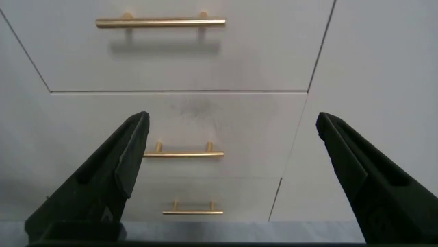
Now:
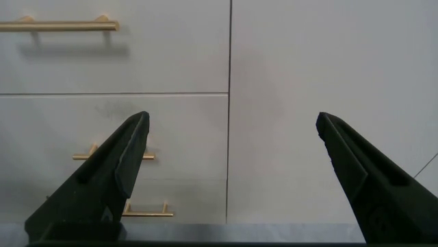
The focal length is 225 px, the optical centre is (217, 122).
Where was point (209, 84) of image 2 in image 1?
[291, 81]
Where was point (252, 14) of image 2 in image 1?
[353, 11]
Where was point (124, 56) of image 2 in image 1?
[213, 53]
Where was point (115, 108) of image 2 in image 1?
[190, 106]
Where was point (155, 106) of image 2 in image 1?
[230, 104]
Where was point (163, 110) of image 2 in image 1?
[238, 107]
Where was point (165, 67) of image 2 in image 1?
[252, 64]
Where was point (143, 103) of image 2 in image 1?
[219, 101]
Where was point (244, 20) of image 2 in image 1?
[344, 17]
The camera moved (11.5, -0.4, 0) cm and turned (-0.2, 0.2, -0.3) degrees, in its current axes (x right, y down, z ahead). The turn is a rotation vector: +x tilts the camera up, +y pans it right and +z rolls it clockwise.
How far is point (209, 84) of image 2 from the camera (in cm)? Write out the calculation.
In image 1: (291, 81)
Lens distortion: small
With the camera's turn undone = (291, 81) rotated by (0.2, -0.2, 0.3) degrees = (290, 81)
Disparity in x = 290 - 209 = 81 px
Pixels from centre = 290 - 217 = 73 px
Depth = (focal length * move right - pixels from centre * move ahead) / disparity = (225 * 11.5 - 73 * 0) / 81 = (2587.5 - 0) / 81 = 2587.5 / 81 = 31.9 cm
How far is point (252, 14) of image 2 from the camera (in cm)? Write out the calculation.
In image 1: (353, 11)
Lens distortion: small
With the camera's turn undone = (353, 11) rotated by (0.2, -0.2, 0.3) degrees = (353, 11)
Disparity in x = 353 - 252 = 101 px
Pixels from centre = 353 - 217 = 136 px
Depth = (focal length * move right - pixels from centre * move ahead) / disparity = (225 * 11.5 - 136 * 0) / 101 = (2587.5 - 0) / 101 = 2587.5 / 101 = 25.6 cm
